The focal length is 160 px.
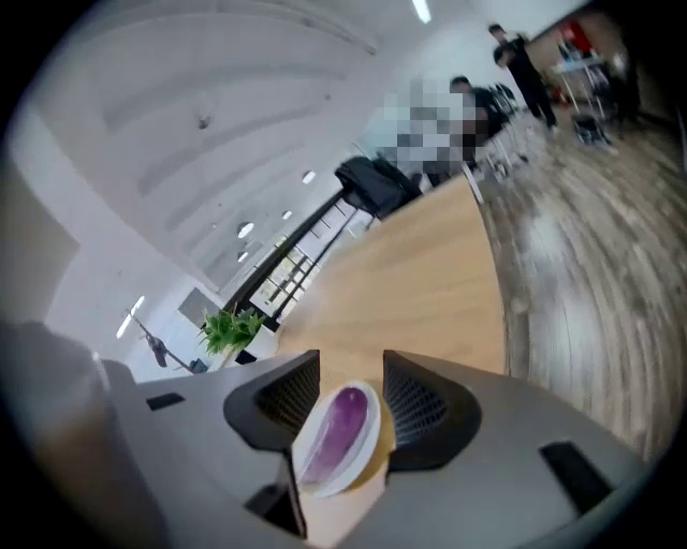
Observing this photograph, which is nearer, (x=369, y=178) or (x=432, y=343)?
(x=432, y=343)

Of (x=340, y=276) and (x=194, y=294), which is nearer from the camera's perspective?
(x=340, y=276)

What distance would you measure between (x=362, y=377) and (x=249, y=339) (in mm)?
428

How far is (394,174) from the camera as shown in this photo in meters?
1.19

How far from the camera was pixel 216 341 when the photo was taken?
1.350 feet

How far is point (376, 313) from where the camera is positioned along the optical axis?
0.30 meters

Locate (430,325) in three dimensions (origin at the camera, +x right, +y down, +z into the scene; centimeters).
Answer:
(11.7, 7.1, 20.1)

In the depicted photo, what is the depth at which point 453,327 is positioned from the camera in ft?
0.57

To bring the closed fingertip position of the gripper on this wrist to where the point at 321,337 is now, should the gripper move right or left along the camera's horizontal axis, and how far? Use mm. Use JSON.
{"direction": "left", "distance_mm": 52}

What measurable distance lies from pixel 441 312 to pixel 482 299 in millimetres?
57

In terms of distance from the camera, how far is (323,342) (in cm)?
36.1

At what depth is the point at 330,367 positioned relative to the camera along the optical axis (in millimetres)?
284

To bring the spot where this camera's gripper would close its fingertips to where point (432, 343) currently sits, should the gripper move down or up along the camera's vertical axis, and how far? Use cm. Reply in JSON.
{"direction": "down", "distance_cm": 3.6}

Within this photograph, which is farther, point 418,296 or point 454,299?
point 418,296

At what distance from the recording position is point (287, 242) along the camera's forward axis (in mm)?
917

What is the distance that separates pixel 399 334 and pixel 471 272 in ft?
0.46

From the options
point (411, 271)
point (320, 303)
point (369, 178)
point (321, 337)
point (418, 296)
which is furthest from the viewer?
point (369, 178)

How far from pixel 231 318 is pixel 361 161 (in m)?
1.43

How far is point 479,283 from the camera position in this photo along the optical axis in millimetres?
181

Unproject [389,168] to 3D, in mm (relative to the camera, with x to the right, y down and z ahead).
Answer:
(364, -870, 1181)

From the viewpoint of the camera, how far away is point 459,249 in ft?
0.81

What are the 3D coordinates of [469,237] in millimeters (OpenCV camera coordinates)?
(222, -65, 245)

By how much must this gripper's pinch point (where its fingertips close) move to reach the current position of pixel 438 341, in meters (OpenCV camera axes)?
(0.123, 0.031, 0.070)

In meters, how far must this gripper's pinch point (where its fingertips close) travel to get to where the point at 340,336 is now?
0.24

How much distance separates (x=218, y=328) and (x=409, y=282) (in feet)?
1.80

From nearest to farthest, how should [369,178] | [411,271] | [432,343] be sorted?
1. [432,343]
2. [411,271]
3. [369,178]
